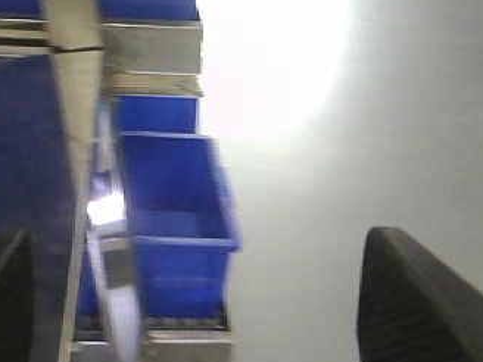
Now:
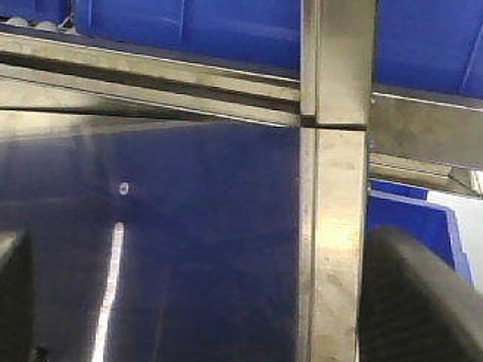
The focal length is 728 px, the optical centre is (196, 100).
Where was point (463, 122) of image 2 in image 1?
[174, 38]
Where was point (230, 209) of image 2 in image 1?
out of view
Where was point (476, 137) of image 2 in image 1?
[185, 48]
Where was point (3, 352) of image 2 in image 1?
on the gripper
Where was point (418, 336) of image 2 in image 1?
on the gripper
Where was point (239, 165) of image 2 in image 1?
out of view
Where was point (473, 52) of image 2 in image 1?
out of view
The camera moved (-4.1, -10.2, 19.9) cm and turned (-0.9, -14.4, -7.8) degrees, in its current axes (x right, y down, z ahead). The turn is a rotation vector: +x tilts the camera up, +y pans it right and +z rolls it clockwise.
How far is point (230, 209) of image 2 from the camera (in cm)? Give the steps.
Same point in image 1: out of view, so can't triangulate
Depth by eye ≈ 56.9 cm
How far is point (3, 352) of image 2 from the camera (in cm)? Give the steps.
Same point in image 1: it moves with the camera, so can't triangulate
Depth by eye ≈ 10.3 cm
